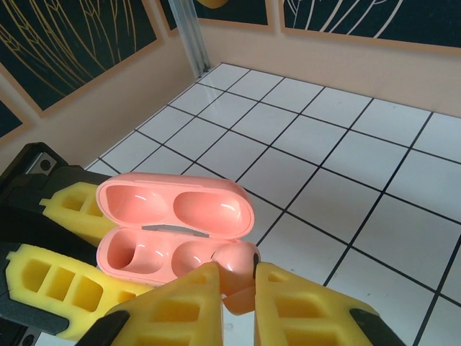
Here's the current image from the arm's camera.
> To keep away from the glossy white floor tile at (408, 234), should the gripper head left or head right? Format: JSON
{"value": "left"}
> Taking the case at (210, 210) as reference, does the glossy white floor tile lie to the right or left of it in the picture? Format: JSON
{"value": "right"}
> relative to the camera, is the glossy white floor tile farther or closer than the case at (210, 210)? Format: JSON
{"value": "farther"}
